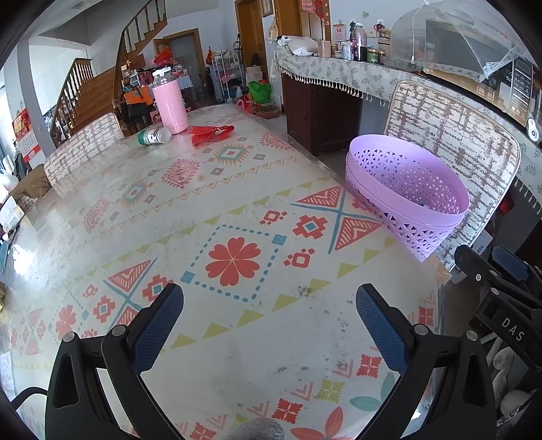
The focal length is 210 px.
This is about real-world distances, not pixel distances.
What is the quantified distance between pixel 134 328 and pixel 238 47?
13.876 ft

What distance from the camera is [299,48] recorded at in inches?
44.90

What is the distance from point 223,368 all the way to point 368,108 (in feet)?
6.154

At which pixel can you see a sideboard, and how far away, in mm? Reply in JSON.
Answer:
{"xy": [322, 112], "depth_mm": 1355}

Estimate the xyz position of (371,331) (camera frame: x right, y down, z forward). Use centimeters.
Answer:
(4.9, 5.1, 8.3)

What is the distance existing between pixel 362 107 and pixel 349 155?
164.8 cm

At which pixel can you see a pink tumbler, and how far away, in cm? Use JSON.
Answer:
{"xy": [169, 103], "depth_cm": 40.5}

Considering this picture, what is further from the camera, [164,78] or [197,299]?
[164,78]

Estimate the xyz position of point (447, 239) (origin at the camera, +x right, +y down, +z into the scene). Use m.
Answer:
(0.496, 0.040, 0.426)

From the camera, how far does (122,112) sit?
186.4 centimetres

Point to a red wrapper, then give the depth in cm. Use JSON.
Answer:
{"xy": [211, 133], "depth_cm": 38.9}

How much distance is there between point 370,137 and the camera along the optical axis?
0.309 metres

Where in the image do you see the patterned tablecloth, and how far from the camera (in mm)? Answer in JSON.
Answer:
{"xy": [234, 257], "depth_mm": 197}

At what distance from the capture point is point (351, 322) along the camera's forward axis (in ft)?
0.467

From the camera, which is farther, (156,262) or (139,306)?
(156,262)

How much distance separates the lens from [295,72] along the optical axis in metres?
1.194

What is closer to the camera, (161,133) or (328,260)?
(328,260)

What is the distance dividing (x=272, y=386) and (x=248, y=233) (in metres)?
0.148

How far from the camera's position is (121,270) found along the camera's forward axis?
195 mm

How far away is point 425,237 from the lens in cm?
20.6

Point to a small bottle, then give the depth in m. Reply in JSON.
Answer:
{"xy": [154, 136], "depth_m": 0.413}

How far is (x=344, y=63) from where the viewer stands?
0.811m
